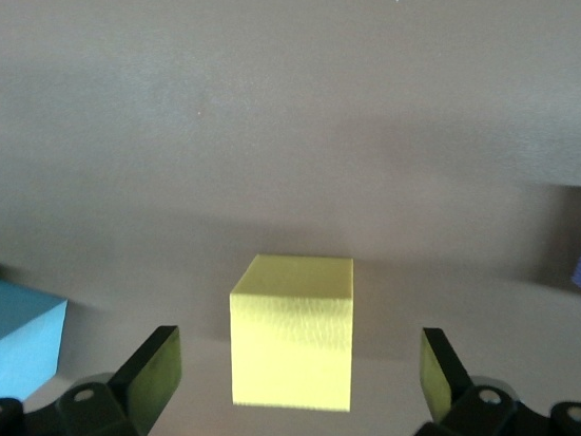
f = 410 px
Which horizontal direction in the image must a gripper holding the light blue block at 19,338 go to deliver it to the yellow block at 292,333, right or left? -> Right
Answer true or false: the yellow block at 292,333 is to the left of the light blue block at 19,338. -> False
